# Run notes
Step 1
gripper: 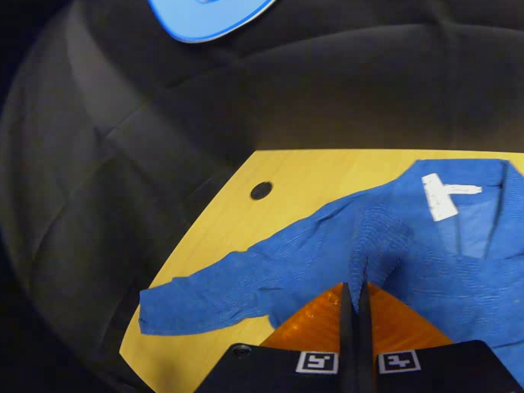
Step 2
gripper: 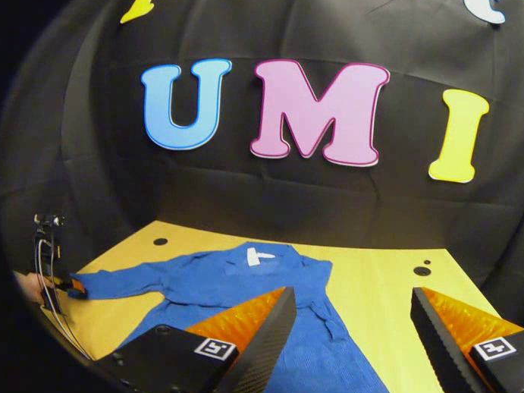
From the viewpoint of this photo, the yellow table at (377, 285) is 541 mm away.
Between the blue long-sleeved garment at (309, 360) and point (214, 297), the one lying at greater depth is point (214, 297).
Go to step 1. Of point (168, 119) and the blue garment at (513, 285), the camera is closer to the blue garment at (513, 285).
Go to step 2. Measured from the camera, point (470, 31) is 373 mm away.
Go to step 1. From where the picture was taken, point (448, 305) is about 161 mm away.
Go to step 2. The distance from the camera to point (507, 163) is 469 mm.
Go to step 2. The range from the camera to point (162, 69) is 673 mm.
